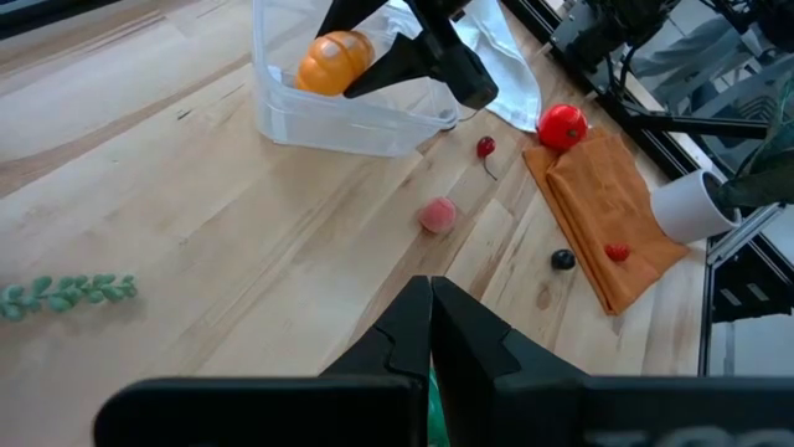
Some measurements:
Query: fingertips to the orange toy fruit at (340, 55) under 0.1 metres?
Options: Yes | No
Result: No
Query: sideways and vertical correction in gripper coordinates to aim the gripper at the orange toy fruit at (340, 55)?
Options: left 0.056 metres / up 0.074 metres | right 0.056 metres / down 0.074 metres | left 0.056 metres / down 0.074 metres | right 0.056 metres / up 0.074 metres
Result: left 0.056 metres / up 0.074 metres
